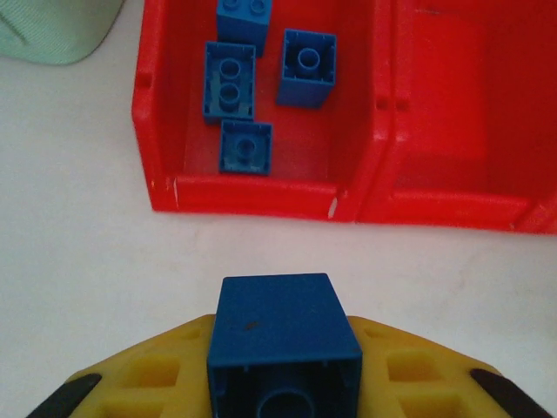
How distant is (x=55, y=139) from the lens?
0.722ft

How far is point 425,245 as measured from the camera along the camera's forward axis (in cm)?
24.4

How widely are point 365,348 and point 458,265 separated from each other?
0.206 m

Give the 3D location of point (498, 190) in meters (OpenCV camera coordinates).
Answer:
(0.155, -0.013, 0.239)

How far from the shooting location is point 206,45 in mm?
212

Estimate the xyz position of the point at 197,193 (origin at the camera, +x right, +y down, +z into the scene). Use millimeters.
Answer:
(-45, -8, 189)

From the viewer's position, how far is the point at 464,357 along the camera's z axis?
0.066 meters

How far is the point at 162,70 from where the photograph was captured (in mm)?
163

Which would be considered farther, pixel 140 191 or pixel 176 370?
pixel 140 191

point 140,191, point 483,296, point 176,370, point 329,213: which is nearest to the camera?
point 176,370

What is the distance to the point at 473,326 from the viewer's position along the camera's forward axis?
242 mm

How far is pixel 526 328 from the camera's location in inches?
9.72

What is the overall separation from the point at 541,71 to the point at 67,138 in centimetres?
30.5

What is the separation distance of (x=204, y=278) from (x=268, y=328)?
16.1 cm

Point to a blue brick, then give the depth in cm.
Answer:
(283,340), 6.7 cm

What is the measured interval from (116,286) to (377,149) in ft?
0.582

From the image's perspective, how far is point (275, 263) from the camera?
23.0 centimetres

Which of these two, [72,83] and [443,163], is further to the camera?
[443,163]
